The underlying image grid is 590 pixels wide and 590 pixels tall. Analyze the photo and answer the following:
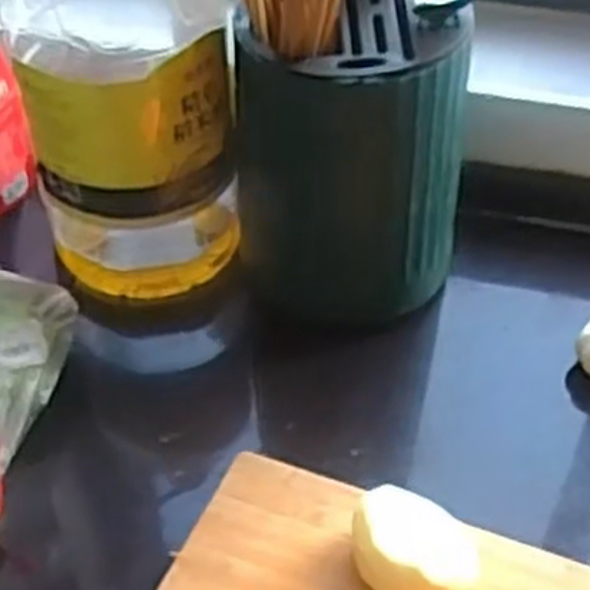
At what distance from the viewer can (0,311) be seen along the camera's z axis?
661mm

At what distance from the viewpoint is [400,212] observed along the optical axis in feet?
2.210

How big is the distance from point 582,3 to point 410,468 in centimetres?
42.8

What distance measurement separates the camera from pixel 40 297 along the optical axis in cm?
69.7

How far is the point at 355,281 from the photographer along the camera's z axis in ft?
2.316

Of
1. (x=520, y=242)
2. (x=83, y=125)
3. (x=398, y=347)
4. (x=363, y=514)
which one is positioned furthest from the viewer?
(x=520, y=242)

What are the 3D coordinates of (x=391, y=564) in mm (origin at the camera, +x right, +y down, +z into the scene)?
(52, 145, 550)

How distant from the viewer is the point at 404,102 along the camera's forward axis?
0.619 metres

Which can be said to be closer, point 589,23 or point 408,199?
point 408,199

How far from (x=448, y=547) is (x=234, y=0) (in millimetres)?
358

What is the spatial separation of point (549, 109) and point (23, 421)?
453 mm

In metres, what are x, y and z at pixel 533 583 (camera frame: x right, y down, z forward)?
(0.136, 0.164, 0.582)

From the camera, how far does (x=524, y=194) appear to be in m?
0.820

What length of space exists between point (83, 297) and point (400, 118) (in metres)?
0.290

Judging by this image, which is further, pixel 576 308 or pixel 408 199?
pixel 576 308

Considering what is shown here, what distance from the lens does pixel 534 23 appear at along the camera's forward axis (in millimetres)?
866

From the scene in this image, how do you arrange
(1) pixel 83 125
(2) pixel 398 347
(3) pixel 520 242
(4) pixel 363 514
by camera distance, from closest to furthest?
(4) pixel 363 514 → (1) pixel 83 125 → (2) pixel 398 347 → (3) pixel 520 242

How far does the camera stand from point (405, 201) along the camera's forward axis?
2.199ft

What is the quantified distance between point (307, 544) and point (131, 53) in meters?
0.314

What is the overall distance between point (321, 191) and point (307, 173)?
14 mm

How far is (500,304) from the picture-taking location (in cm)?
76.9

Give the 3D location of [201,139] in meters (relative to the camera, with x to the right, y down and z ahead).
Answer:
(-0.061, -0.101, 0.687)

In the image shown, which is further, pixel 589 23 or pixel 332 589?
pixel 589 23
